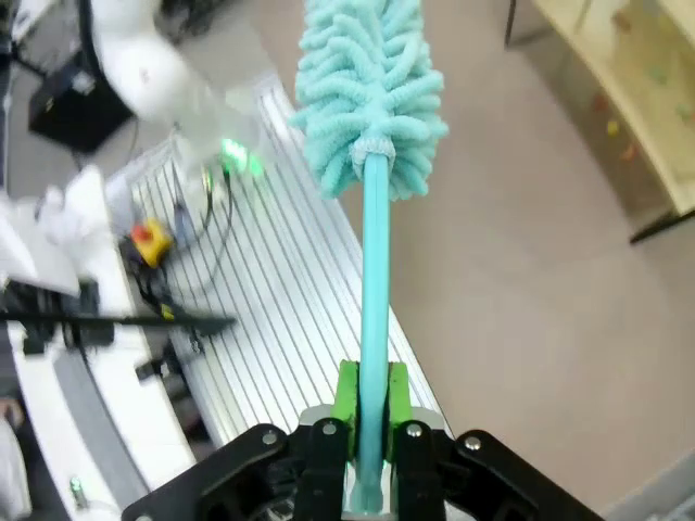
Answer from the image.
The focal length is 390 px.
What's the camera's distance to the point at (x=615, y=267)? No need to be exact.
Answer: 511 mm.
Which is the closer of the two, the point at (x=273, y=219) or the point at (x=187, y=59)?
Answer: The point at (x=273, y=219).
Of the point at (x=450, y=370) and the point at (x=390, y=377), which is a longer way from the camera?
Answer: The point at (x=450, y=370).
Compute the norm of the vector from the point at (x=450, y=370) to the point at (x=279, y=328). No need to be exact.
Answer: 368 mm.
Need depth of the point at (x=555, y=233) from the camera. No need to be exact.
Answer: 542 mm.
